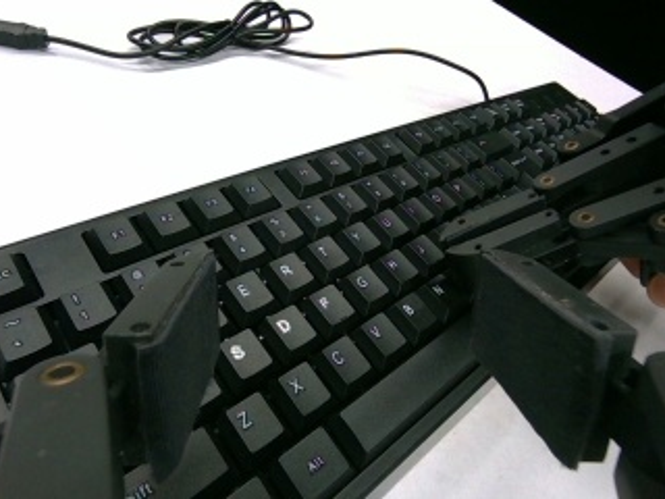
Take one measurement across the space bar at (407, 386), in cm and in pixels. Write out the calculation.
Real span ≈ 1.5 cm
Edge pixels: (395, 372), (426, 409)
Apparent span = sqrt((426 - 395)^2 + (409 - 372)^2) = 48 px
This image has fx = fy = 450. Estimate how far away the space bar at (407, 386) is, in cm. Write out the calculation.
Distance from the camera = focal length * real span / apparent span = 450 * 1.5 / 48 = 14.1 cm
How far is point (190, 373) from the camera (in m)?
0.083
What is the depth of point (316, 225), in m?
0.186
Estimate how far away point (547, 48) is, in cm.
48.2
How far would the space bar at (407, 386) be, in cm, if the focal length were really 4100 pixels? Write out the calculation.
Distance from the camera = focal length * real span / apparent span = 4100 * 1.5 / 48 = 128.1 cm
